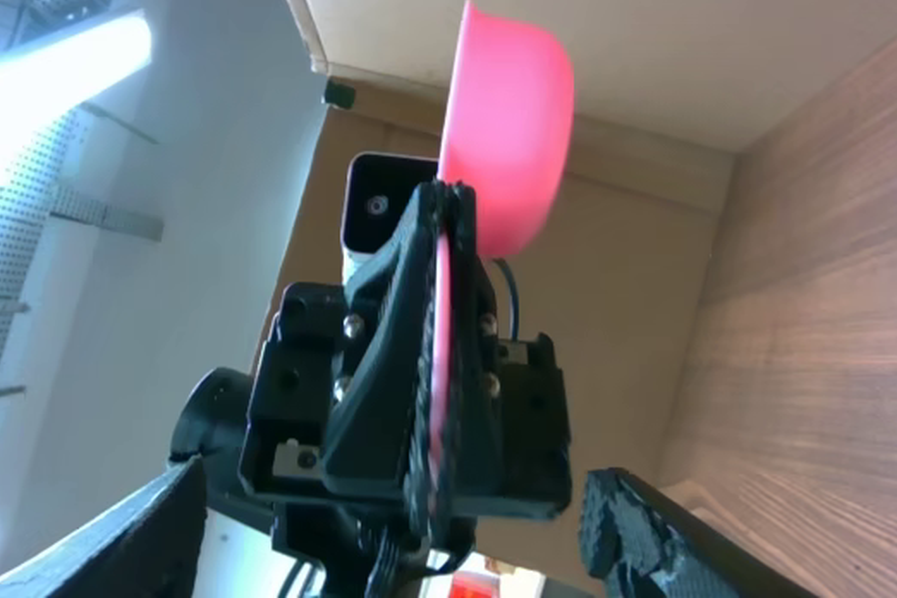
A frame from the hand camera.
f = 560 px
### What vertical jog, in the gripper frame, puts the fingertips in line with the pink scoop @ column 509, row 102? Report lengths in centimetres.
up by 5.6

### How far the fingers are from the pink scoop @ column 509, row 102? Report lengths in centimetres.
9.0

